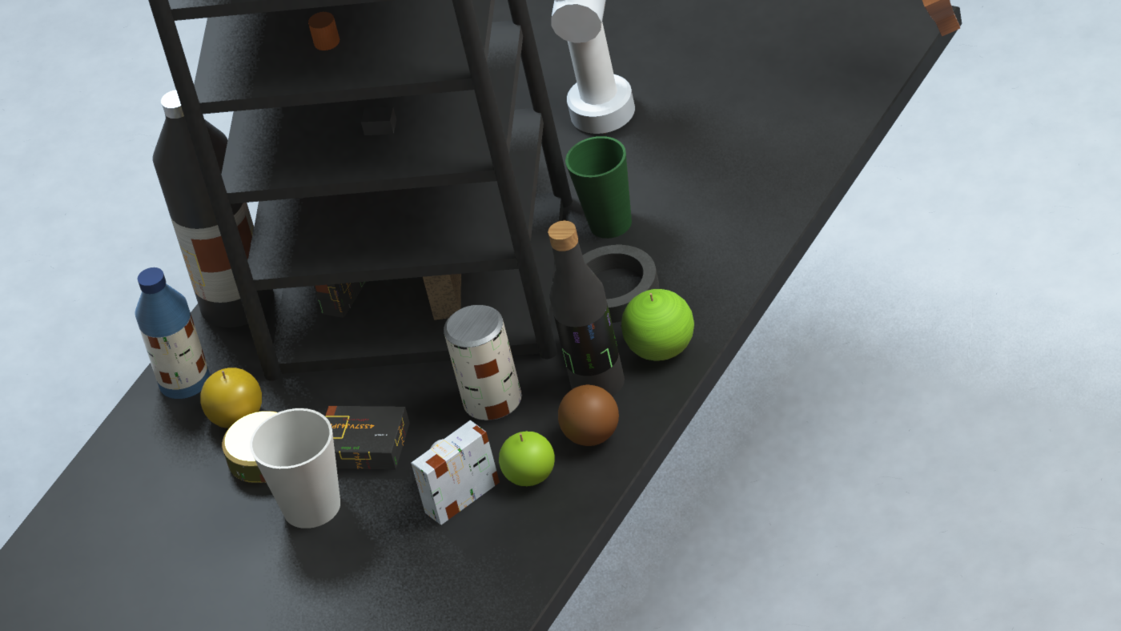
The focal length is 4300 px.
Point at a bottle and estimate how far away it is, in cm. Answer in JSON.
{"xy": [201, 219], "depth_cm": 484.5}
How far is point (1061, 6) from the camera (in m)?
6.202
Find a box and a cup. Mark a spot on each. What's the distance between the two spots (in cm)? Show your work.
Box: pixel (367, 436), depth ≈ 474.6 cm
Cup: pixel (299, 465), depth ≈ 461.4 cm
Gap across the image ≈ 7.4 cm
Depth gap = 474.6 - 461.4 = 13.2 cm
Straight-line distance = √(gap across the image² + depth gap²) = √(7.4² + 13.2²) = 15.1 cm
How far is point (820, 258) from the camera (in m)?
5.902
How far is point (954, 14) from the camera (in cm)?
490.9
